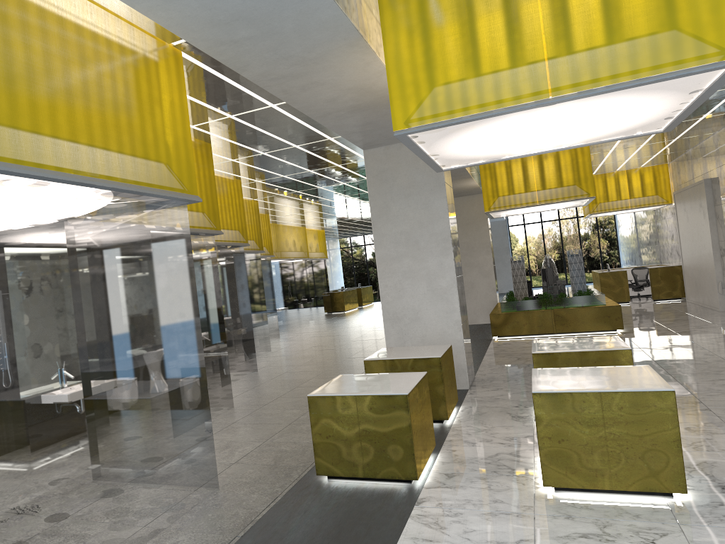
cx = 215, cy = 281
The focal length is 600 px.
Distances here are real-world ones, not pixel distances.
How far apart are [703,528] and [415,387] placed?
307 centimetres

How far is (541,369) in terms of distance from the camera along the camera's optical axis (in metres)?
7.88

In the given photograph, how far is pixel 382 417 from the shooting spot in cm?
746

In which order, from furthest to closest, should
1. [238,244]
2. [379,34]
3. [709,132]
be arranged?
[709,132], [238,244], [379,34]

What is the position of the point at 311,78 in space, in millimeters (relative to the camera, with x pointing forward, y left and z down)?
(8202, -1306, -2753)

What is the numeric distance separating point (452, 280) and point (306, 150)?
16.8 feet

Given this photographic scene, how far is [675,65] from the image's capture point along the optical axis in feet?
18.0

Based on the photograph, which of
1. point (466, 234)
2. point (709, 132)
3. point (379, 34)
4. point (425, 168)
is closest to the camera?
point (379, 34)

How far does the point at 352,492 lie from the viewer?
24.3 ft

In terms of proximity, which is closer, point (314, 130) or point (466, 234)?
point (314, 130)

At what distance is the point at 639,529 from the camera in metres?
5.64

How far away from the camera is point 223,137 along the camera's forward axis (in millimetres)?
13039

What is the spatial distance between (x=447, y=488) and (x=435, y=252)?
6.70m

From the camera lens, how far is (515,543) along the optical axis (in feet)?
18.5

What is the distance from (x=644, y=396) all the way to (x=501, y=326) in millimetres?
14436

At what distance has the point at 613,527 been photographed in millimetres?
5737

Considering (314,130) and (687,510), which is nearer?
(687,510)

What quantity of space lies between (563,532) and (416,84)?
186 inches

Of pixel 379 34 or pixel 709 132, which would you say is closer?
pixel 379 34

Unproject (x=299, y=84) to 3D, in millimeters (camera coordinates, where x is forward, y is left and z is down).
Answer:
(8425, -1184, -2739)

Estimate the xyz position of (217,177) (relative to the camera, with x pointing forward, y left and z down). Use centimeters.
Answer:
(1719, -7, -295)

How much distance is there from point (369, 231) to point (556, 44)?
4353 centimetres

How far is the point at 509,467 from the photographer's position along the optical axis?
25.2 ft
